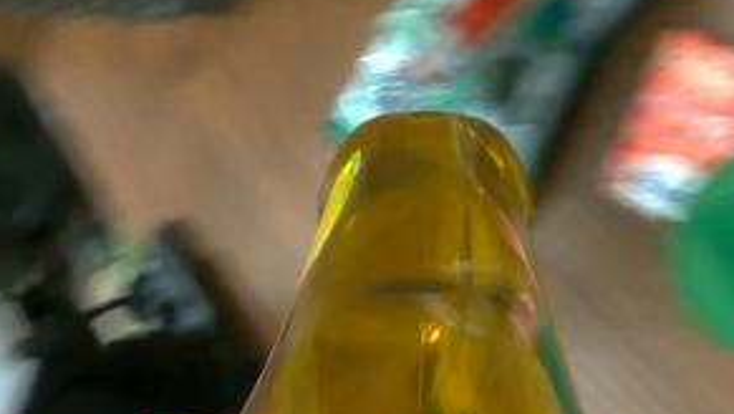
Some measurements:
**The surface at (8, 324) to the surface at (87, 152), how far?
1: 69 cm
2: 38 cm
3: 123 cm**
2

**The surface at (6, 127) to the surface at (364, 13), how far?
1: 164 cm
2: 75 cm**
1

**The surface at (230, 61) to the surface at (319, 61), how far?
1: 17 cm
2: 11 cm**
2

**Would you say the surface at (87, 152) is behind the surface at (319, 61), depth-wise, from the camera's view?
1: No
2: Yes**
2

**how about the surface at (230, 61), is it farther than 48 cm from the camera
1: No
2: Yes**
2

**Distance from camera: which is greater, the surface at (6, 127) or the surface at (621, 127)?
1: the surface at (621, 127)
2: the surface at (6, 127)**
2

**Camera-to-surface at (8, 324) range?
1: 80 cm
2: 47 cm
3: 27 cm**
2

**I want to know how far the surface at (364, 13) is from the camera.
1: 33 cm
2: 13 cm
3: 52 cm
4: 21 cm**
3

